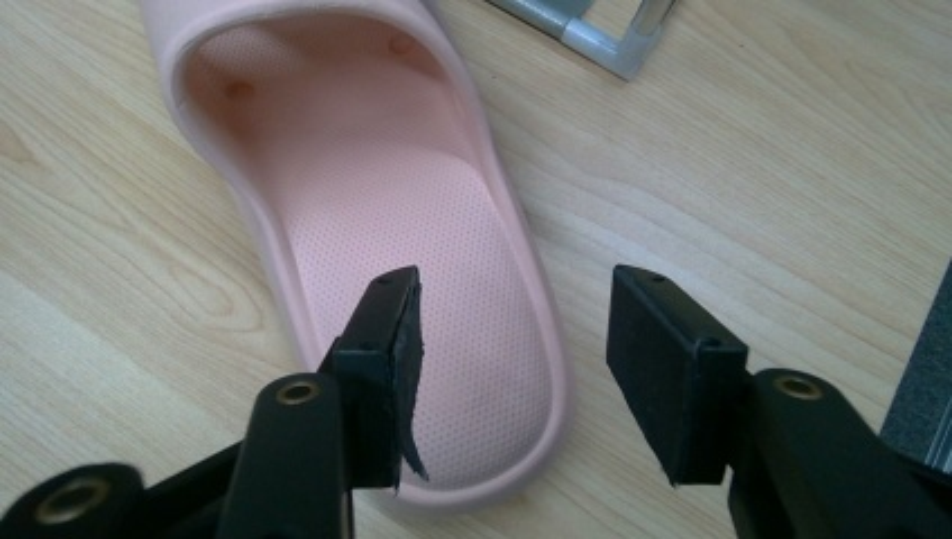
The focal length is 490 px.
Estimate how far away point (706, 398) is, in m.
0.07
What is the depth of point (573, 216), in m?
0.20
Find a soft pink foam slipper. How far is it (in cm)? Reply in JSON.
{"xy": [322, 99], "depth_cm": 18.7}
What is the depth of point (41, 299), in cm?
18.4
